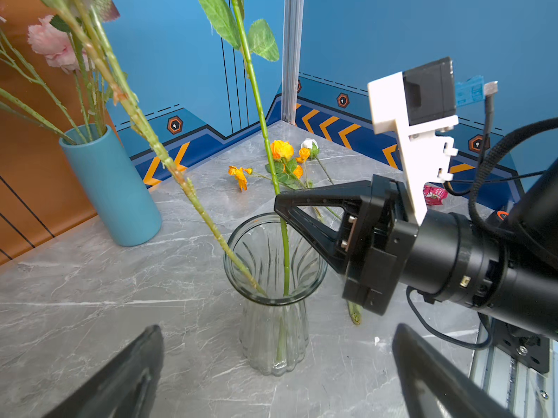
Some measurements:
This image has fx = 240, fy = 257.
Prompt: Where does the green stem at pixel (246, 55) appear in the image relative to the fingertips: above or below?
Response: above

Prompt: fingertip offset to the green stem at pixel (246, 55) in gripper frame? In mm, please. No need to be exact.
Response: left: 22, up: 100, forward: 145

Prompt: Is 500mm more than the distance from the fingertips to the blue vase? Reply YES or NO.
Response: YES

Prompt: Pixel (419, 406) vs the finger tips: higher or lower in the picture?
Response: lower

